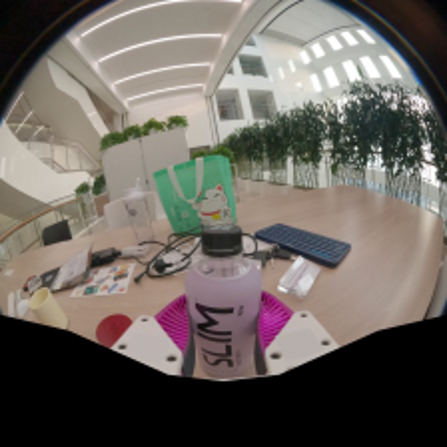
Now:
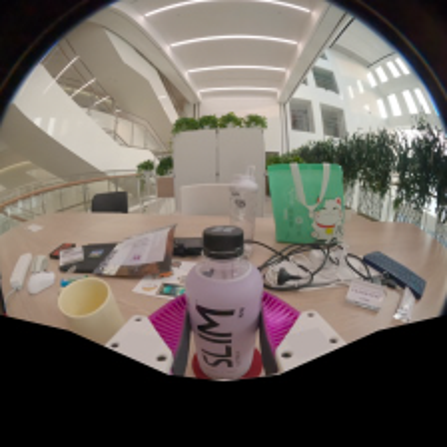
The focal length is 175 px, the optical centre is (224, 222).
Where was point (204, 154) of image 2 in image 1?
[132, 165]
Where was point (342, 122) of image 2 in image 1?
[272, 104]
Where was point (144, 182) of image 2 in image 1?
[84, 204]
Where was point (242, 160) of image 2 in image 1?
[168, 162]
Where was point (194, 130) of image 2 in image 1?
[119, 144]
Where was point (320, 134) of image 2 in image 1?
[249, 119]
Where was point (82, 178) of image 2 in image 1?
[33, 214]
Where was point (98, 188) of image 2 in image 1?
[47, 220]
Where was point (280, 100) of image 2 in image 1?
[206, 94]
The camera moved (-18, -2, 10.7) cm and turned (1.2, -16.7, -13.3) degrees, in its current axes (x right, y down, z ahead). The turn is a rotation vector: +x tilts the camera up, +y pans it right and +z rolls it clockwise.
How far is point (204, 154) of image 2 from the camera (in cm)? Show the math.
Match in image 1: (132, 165)
Lens distortion: too large to triangulate
Depth by eye: about 276.3 cm
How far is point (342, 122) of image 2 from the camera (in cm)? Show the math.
Match in image 1: (272, 104)
Lens distortion: too large to triangulate
Depth by eye: about 464.6 cm
